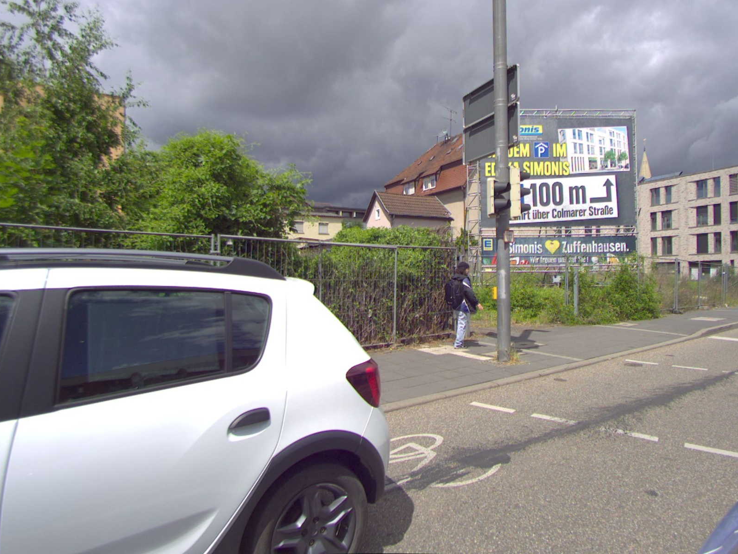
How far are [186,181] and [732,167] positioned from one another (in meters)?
66.3

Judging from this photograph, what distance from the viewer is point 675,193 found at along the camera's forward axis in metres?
59.2

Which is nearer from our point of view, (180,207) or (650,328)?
(180,207)

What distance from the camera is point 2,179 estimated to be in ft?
19.3

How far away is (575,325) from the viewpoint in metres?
12.4

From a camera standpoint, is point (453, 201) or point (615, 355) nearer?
point (615, 355)

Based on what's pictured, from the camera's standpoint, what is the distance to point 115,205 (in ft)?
26.1

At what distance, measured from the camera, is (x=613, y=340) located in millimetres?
9793

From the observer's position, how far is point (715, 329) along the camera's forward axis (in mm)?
11540

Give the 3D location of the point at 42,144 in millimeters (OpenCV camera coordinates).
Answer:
(-4436, -1738, 6387)

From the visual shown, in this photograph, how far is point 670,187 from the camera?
60470mm

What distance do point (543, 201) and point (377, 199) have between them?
14675mm

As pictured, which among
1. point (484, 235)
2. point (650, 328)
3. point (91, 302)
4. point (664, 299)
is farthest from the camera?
point (484, 235)

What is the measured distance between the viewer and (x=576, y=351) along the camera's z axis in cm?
845

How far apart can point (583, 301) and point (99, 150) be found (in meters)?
12.7

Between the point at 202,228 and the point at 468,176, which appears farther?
the point at 468,176

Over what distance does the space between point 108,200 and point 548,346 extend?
862cm

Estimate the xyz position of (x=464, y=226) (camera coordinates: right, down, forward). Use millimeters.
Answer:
(7660, -3853, 36366)

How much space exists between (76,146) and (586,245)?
16.0m

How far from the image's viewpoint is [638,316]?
14079 millimetres

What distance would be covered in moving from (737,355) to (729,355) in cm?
22

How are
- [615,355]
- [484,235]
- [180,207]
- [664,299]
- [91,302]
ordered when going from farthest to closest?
[484,235] > [664,299] > [615,355] > [180,207] > [91,302]

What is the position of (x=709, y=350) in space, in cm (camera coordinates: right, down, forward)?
(677, 140, 885)
